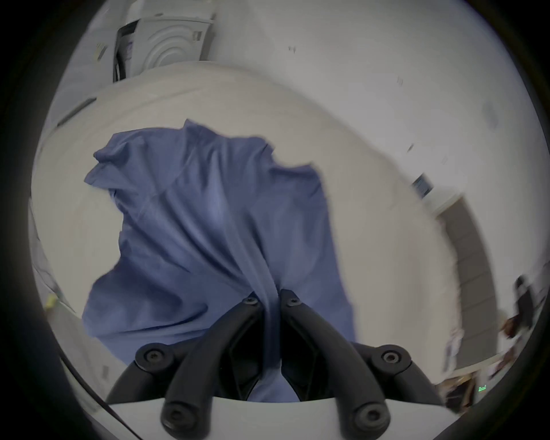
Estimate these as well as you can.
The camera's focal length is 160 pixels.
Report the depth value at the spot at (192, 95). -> 31.8 centimeters.
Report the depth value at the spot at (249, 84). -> 52.4 centimeters.
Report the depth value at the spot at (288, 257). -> 19.0 centimeters.
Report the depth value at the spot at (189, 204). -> 17.2 centimeters.
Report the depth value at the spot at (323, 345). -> 5.1 centimeters.
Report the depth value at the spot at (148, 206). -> 14.5 centimeters.
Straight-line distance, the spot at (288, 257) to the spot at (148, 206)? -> 17.4 centimeters.
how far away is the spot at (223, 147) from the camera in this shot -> 23.4 centimeters.
